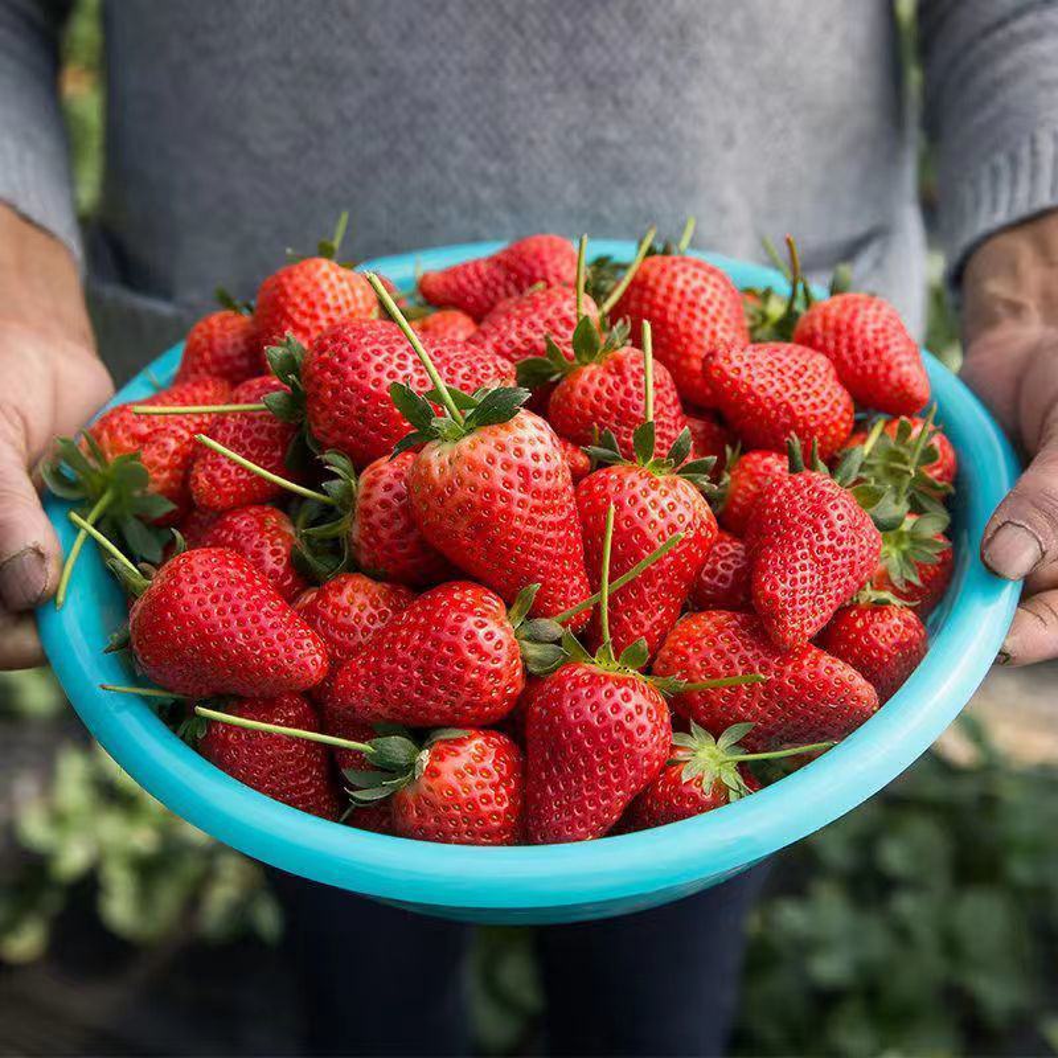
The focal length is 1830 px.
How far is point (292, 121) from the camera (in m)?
0.736
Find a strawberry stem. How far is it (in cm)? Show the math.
Pixel: (283, 730)
Endpoints: (195, 710), (373, 750)
Size in pixels = √((373 - 195)² + (750 - 710)²) = 182 px
True size ≈ 5.3 cm
Distance from the camera = focal length × true size / size in pixels = 1830 × 5.3 / 182 = 53.3 cm
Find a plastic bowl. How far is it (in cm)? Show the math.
Pixel: (574, 862)
Endpoints: (138, 776), (984, 671)
Size in pixels = √((984 - 138)² + (776 - 671)²) = 852 px
True size ≈ 24.8 cm
Distance from the camera = focal length × true size / size in pixels = 1830 × 24.8 / 852 = 53.3 cm
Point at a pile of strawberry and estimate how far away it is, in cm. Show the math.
Pixel: (523, 537)
Endpoints: (66, 570), (946, 517)
Size in pixels = √((946 - 66)² + (570 - 517)²) = 882 px
True size ≈ 27.4 cm
Distance from the camera = focal length × true size / size in pixels = 1830 × 27.4 / 882 = 56.9 cm
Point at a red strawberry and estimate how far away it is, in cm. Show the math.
Pixel: (646, 530)
Endpoints: (646, 430), (648, 655)
Size in pixels = √((648 - 646)² + (655 - 430)²) = 225 px
True size ≈ 7.0 cm
Distance from the camera = focal length × true size / size in pixels = 1830 × 7.0 / 225 = 56.9 cm
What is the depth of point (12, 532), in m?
0.583
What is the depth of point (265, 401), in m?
0.589
